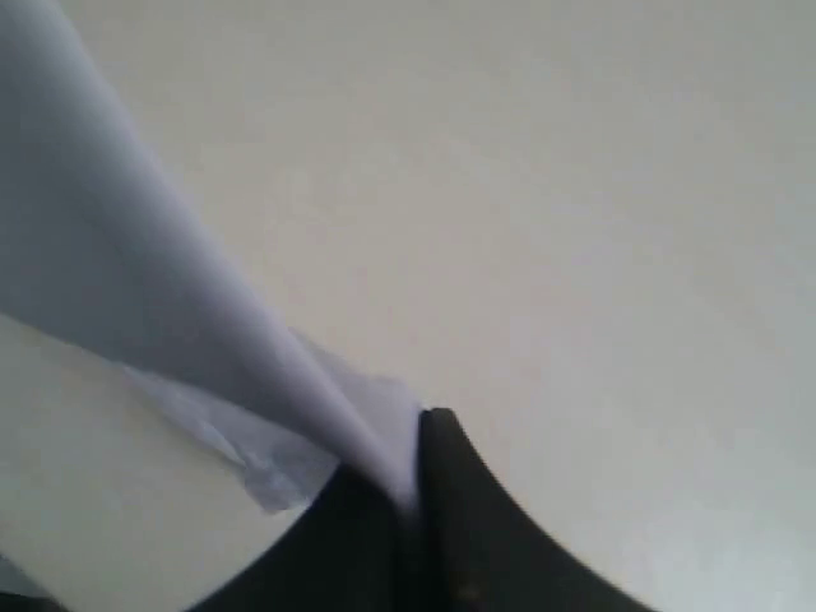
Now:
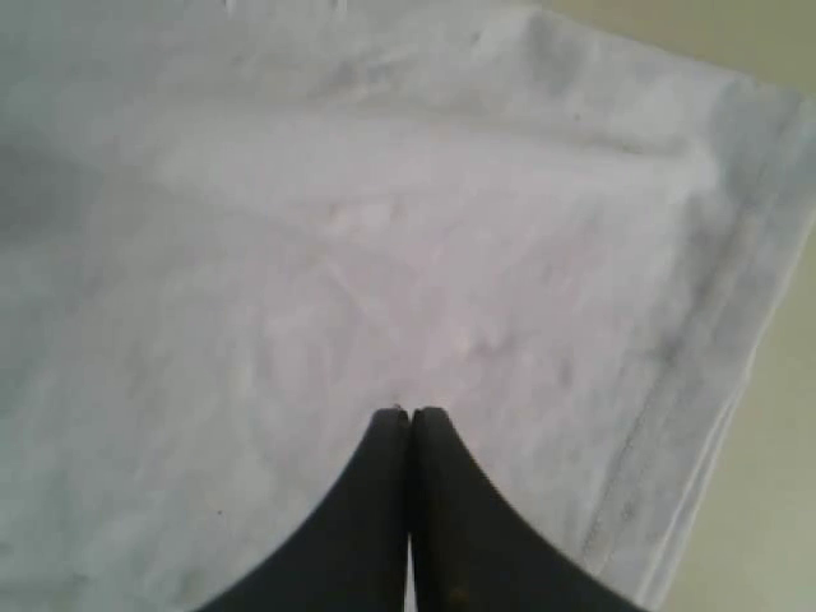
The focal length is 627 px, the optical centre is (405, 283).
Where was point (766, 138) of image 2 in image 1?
[659, 59]
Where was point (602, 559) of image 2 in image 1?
[538, 233]
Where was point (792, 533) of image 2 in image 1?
[632, 253]
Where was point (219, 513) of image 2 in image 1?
[353, 138]
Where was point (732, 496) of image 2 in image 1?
[607, 225]
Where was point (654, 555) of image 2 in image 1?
[564, 241]
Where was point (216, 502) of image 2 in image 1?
[353, 131]
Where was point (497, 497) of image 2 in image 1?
on the gripper
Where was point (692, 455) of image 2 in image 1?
[593, 198]
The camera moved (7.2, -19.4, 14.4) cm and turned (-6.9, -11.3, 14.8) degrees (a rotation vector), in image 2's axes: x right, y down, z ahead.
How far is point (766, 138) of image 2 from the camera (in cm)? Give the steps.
Match in image 1: (659, 59)
Lens distortion: small
With the camera's turn undone = (659, 59) rotated by (6.9, 11.3, -14.8) degrees = (747, -145)
Shift in y = -145 - 138 = -283 px
Pixels from centre = -145 - 283 = -428 px
Depth = (focal length * move down - pixels from centre * move ahead) / shift = (627 * (-19.4) - (-428) * 14.4) / (-283) = (-12163.8 - (-6163.2)) / (-283) = -6000.6 / (-283) = 21.2 cm
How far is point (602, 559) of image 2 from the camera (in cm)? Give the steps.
Match in image 1: (538, 233)
Lens distortion: small
With the camera's turn undone = (538, 233) rotated by (6.9, 11.3, -14.8) degrees = (648, 99)
Shift in y = 99 - 559 = -460 px
Pixels from centre = 99 - 283 = -184 px
Depth = (focal length * move down - pixels from centre * move ahead) / shift = (627 * (-19.4) - (-184) * 14.4) / (-460) = (-12163.8 - (-2649.6)) / (-460) = -9514.2 / (-460) = 20.7 cm
